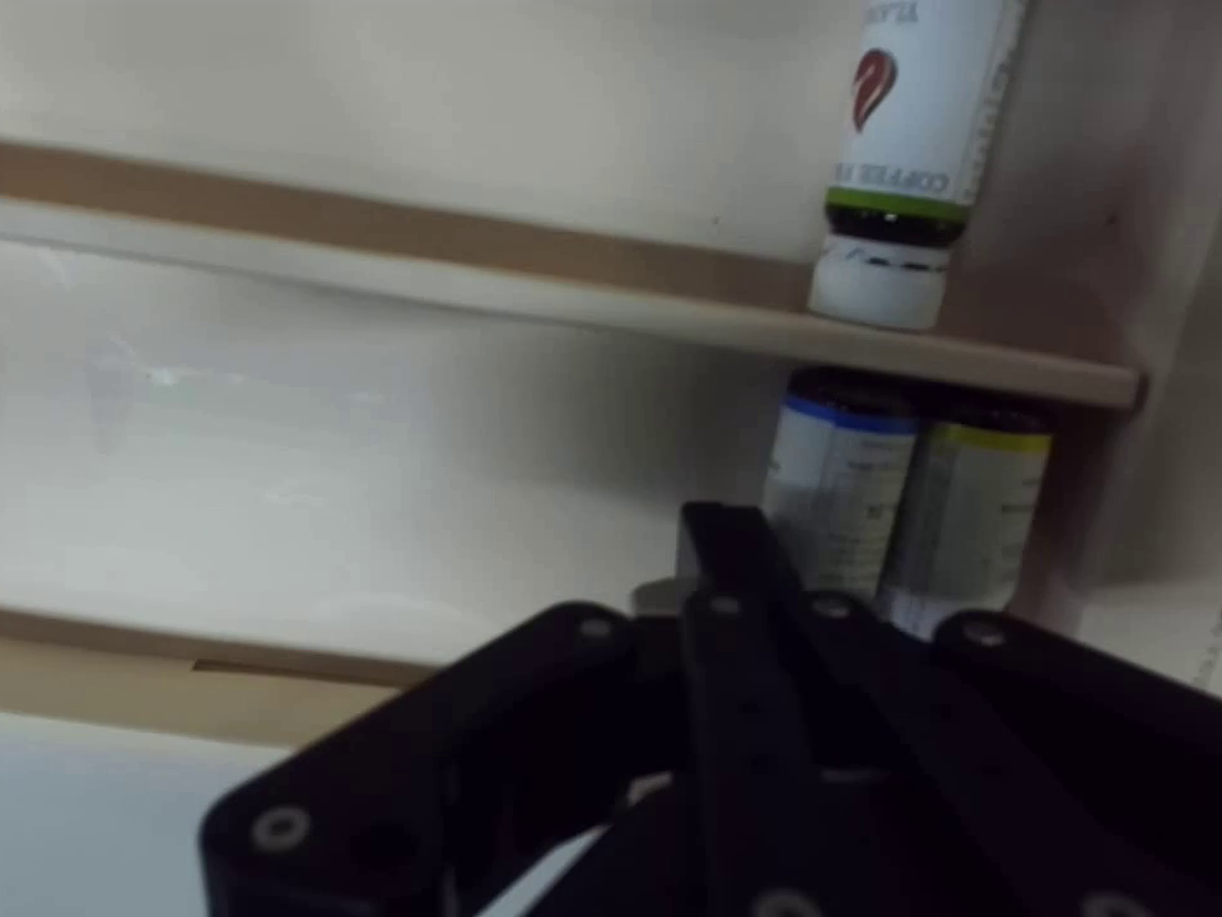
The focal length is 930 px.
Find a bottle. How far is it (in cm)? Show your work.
Pixel: (941, 42)
Opposite edges: (846, 141), (983, 169)
Span in the image = √((983 - 846)² + (169 - 141)²) = 140 px
Real span ≈ 2.2 cm
Distance = focal length · real span / span in the image = 930 · 2.2 / 140 = 14.6 cm
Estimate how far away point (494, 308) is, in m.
0.16
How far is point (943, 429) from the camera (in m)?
0.16
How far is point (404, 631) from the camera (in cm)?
19.6
